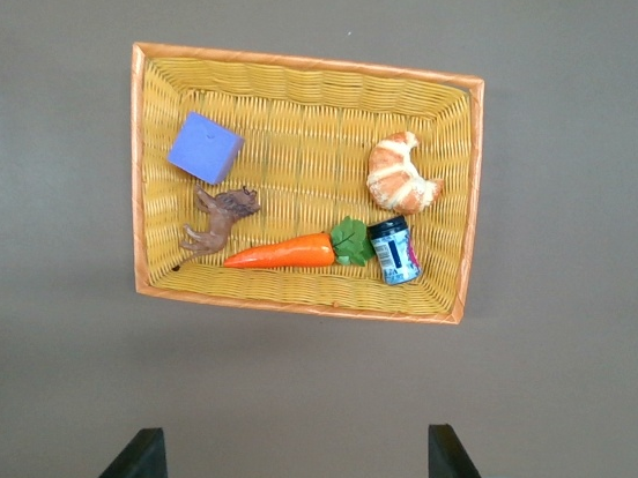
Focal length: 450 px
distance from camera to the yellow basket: 22.5in
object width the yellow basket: 15.6in
